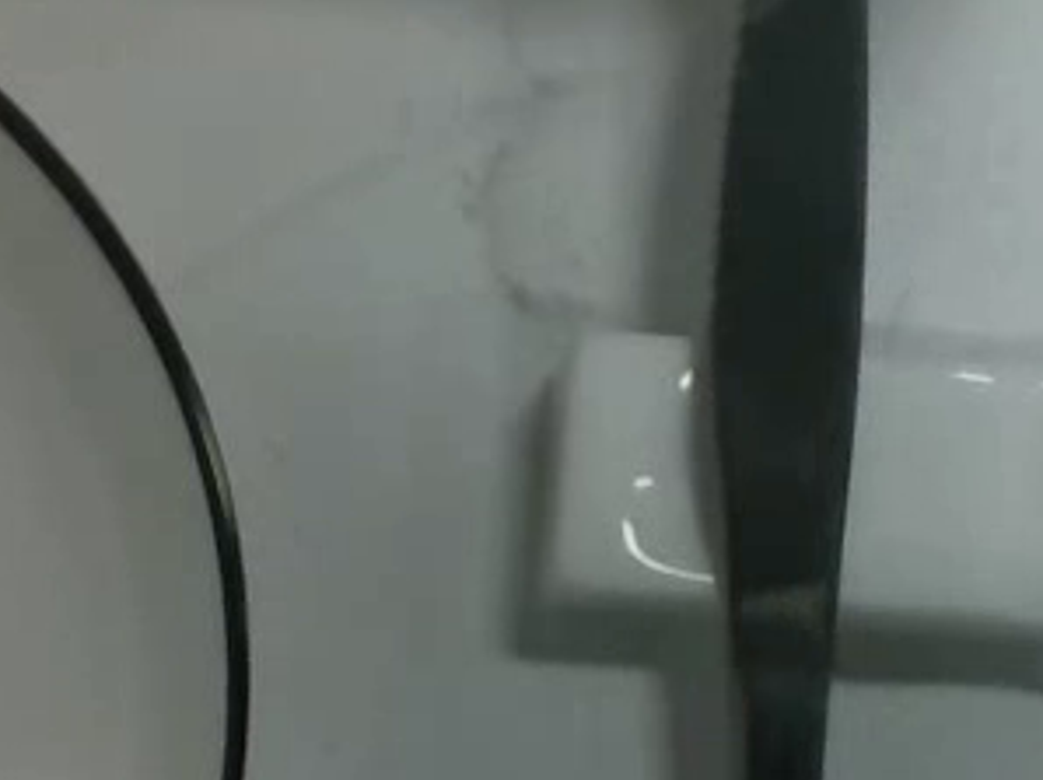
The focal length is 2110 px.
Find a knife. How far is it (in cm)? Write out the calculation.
Location: (792, 180)
Edge pixels: (721, 512), (840, 517)
Size in the image = √((840 - 721)² + (517 - 512)²) = 119 px
Physical size ≈ 1.3 cm
Depth = focal length · physical size / size in the image = 2110 · 1.3 / 119 = 23.1 cm
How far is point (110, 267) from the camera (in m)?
0.244
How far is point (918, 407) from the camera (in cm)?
23.7
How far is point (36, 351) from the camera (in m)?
0.247
